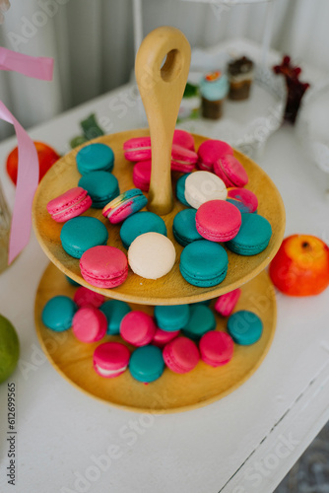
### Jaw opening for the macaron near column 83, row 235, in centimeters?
4.3 centimeters

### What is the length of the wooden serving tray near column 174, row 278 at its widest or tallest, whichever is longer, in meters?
0.228 meters

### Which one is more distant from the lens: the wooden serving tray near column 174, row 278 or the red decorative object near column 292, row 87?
The red decorative object

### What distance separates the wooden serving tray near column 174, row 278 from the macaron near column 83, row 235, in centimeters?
9.3 centimeters

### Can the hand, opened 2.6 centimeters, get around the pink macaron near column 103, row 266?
No

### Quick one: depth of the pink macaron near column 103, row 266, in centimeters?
58.4 centimeters

